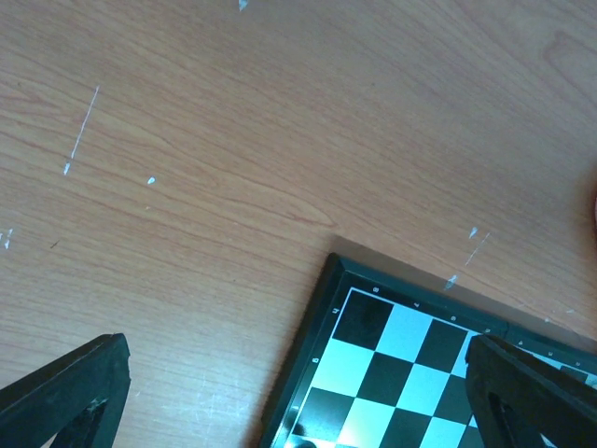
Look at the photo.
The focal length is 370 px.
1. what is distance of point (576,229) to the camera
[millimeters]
281
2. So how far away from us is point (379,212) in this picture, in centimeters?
23.3
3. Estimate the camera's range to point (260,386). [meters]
0.227
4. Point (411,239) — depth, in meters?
0.242
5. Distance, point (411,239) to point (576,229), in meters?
0.147
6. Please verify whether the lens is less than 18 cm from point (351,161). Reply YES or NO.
NO
